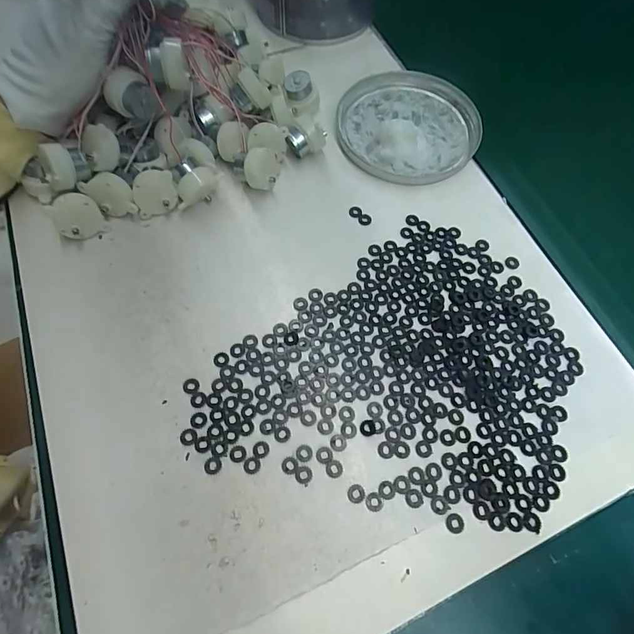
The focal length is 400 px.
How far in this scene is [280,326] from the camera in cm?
28.4

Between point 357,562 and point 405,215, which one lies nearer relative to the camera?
point 357,562

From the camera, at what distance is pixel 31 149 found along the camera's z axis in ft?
0.942

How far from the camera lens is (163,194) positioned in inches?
11.89

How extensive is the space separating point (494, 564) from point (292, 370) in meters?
0.166

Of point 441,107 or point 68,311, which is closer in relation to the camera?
point 68,311

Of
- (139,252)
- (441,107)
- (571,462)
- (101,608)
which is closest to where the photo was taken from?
(101,608)

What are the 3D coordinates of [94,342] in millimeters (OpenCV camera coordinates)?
(-152, 17, 270)

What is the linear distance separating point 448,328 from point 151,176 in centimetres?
24.9

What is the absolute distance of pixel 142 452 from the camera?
0.248 metres

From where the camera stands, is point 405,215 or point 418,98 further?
point 418,98

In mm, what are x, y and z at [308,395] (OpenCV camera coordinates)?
(-6, 52, 266)

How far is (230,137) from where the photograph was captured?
318 millimetres

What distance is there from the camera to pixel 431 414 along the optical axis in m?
0.265

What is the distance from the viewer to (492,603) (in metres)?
0.226

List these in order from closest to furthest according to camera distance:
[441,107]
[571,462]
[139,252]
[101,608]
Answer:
[101,608], [571,462], [139,252], [441,107]

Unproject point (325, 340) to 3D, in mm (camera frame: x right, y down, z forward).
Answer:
(6, 16, 282)

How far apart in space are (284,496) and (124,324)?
15.9cm

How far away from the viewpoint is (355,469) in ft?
0.820

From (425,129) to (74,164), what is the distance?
0.292 metres

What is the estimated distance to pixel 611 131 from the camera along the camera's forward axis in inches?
27.34

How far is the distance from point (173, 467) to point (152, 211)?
0.192 m

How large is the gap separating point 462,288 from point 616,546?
18.4 cm
